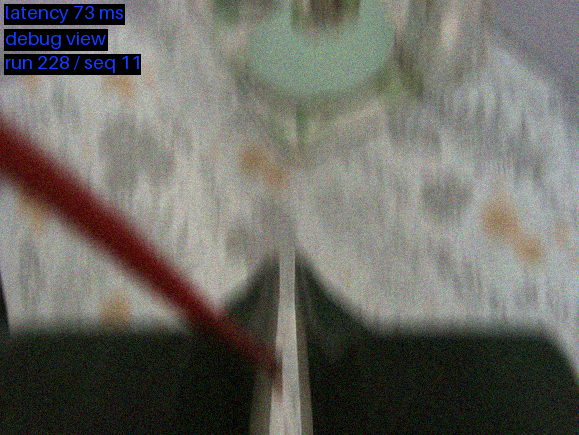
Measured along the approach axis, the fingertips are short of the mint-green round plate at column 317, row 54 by 39.9 cm.
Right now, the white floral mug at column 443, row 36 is 32.5 cm from the gripper tips.
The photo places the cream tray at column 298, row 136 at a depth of 44.5 cm.
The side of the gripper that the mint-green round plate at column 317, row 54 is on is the right.
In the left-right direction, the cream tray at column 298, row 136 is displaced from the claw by 1.1 cm right.
